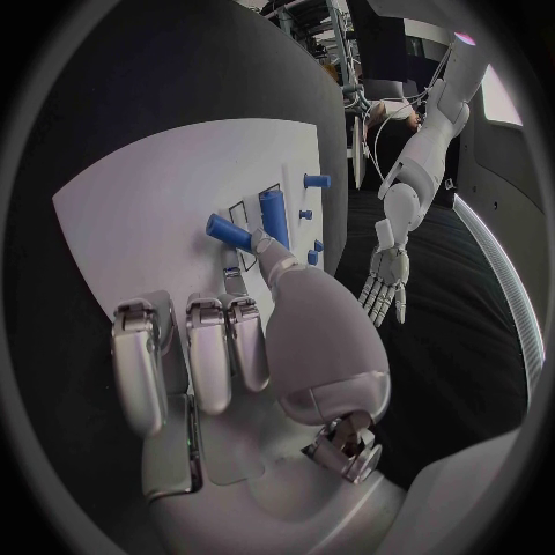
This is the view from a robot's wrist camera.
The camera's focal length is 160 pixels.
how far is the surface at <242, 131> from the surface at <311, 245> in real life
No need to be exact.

I get 9 inches.

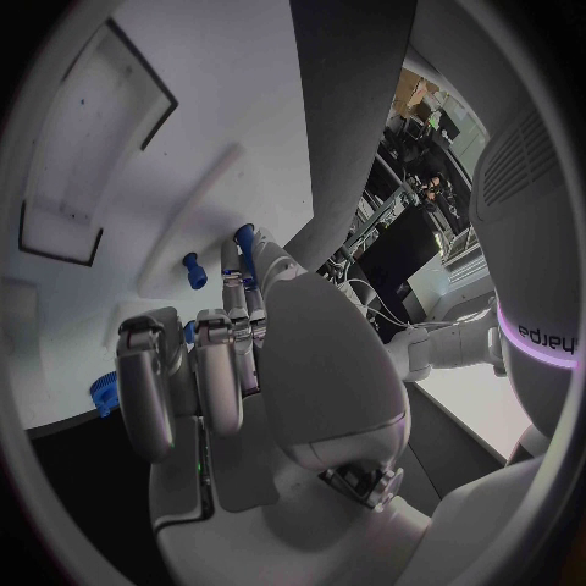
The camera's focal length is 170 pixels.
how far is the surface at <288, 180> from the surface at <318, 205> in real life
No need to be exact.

I get 4 inches.

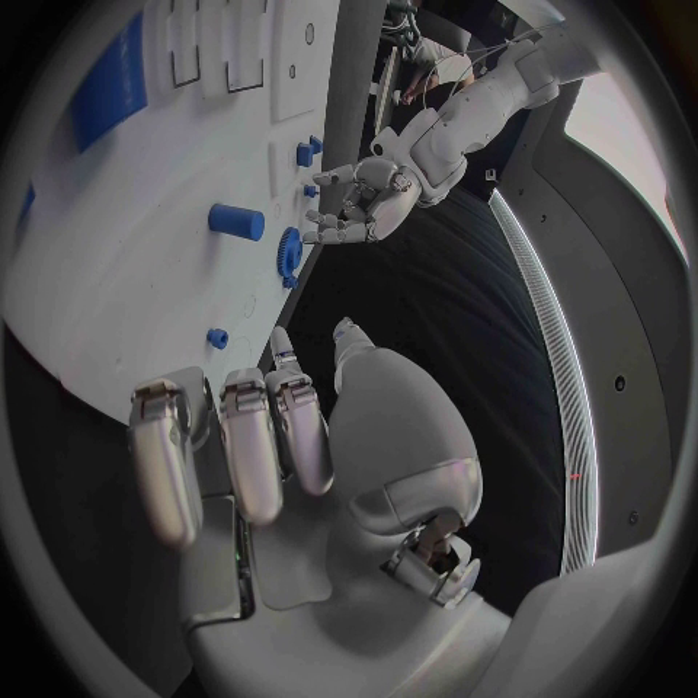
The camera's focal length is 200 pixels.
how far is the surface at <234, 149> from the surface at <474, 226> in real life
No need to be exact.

I get 87 inches.

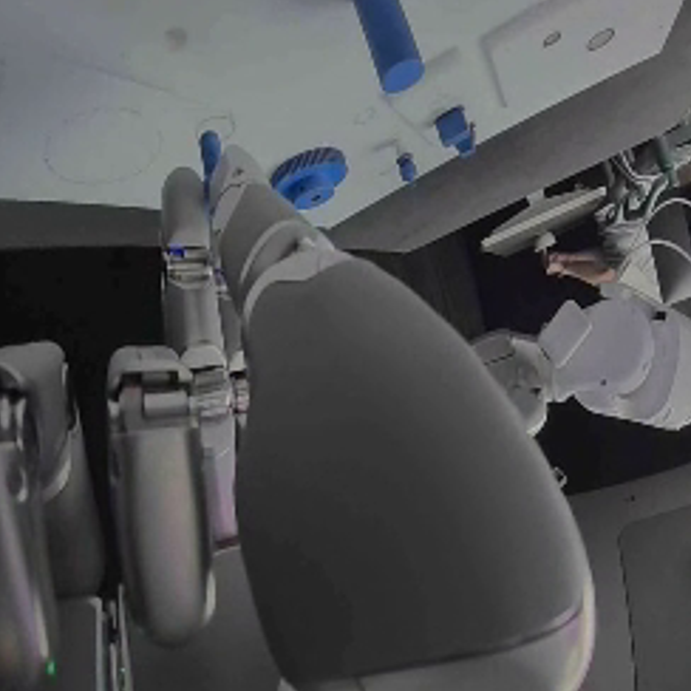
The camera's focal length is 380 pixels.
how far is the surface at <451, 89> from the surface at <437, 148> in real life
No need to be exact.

I get 4 inches.

